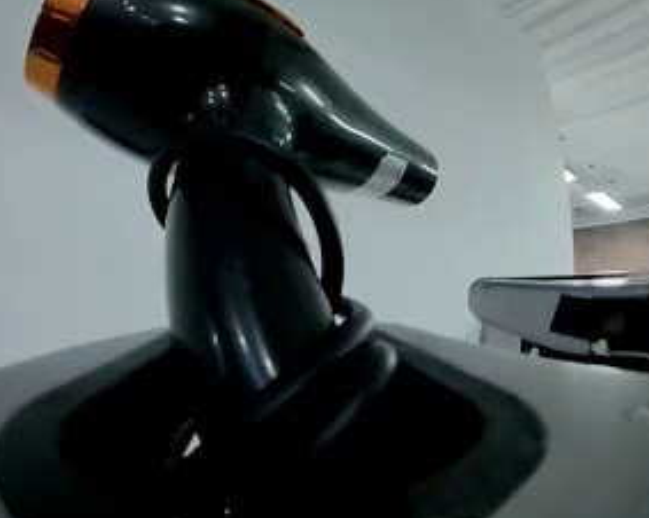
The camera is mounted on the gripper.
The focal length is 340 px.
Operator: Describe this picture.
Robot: A black hair dryer with its cord wrapped around the handle stands upright in front of a pale wall, with ceiling lights in the background.
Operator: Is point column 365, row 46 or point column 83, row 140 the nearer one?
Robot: Point column 83, row 140
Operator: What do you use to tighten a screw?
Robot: A screwdriver
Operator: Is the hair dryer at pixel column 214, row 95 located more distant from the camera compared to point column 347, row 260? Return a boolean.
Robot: False
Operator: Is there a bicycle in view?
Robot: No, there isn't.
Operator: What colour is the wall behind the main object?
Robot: Pale grey-white
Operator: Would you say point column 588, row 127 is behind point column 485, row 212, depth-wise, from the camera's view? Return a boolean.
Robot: True
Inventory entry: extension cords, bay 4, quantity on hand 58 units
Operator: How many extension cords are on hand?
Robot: There are 58 units on hand.
